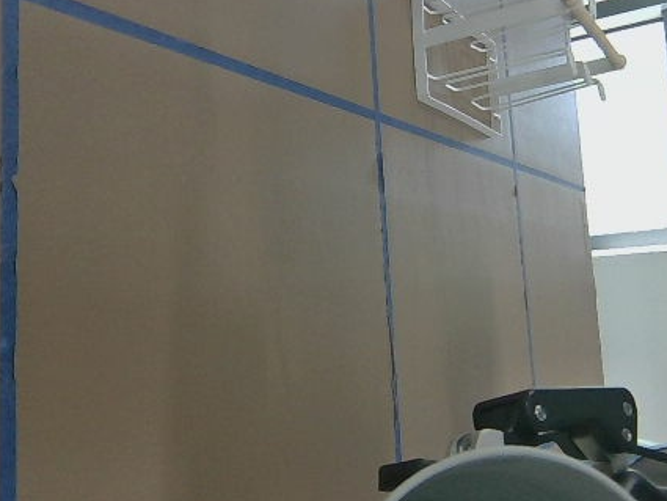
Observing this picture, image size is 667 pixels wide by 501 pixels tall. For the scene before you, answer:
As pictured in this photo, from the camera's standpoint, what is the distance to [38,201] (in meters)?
0.38

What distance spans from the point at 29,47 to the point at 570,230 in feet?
3.46

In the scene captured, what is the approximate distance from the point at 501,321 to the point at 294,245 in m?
0.45

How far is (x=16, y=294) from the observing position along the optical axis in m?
0.37

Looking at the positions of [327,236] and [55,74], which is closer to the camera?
[55,74]

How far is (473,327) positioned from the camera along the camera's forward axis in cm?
86.3

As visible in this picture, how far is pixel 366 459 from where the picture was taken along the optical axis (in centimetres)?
63.9

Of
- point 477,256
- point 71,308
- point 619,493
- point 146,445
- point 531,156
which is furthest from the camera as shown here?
point 531,156

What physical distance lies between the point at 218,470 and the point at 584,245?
1021mm

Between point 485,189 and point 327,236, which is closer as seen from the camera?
point 327,236

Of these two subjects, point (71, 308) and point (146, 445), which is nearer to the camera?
point (71, 308)

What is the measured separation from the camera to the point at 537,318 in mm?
1070

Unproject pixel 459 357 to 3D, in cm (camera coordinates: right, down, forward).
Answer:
(14.0, 11.8, 82.0)

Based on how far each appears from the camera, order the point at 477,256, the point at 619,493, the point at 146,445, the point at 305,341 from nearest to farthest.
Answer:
the point at 619,493 → the point at 146,445 → the point at 305,341 → the point at 477,256

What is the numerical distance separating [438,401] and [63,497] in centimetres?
45.8

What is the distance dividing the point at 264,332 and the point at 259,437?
0.239ft

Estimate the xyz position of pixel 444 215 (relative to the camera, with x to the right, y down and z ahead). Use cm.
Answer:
(12.6, -3.9, 82.2)

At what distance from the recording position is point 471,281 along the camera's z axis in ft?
2.86

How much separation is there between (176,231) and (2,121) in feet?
0.43

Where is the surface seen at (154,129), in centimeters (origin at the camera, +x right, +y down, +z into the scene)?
(-11.3, -7.6, 45.7)

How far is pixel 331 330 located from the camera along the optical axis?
611mm

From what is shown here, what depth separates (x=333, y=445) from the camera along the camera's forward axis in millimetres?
597

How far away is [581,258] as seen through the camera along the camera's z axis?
4.296ft
